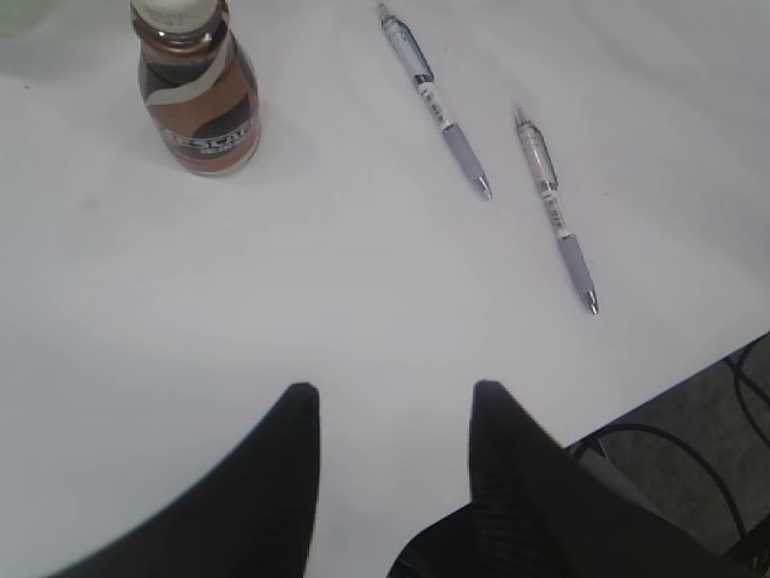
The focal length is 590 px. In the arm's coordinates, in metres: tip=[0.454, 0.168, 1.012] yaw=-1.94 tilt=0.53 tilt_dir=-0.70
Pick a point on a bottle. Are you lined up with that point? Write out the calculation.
Bottle: pixel (196, 72)
Going straight down, the gripper lands at: (314, 373)
Error right in the image ≈ -0.062 m
Error up in the image ≈ 0.133 m
Image right, in the arm's axes = (cos(yaw), sin(yaw)) = (cos(-1.94), sin(-1.94)) = (-0.361, -0.933)
Image up, in the arm's axes = (-sin(yaw), cos(yaw)) = (0.933, -0.361)
Move = error right × image right + error up × image up = -0.062 × (-0.361, -0.933) + 0.133 × (0.933, -0.361) = (0.146, 0.010) m
Target = tip + move = (0.454, 0.168) + (0.146, 0.010) = (0.600, 0.178) m
Distance to move = √(0.146² + 0.010²) = 0.146 m
Lined up (within 0.02 m)? 0.146 ≥ 0.02, so no
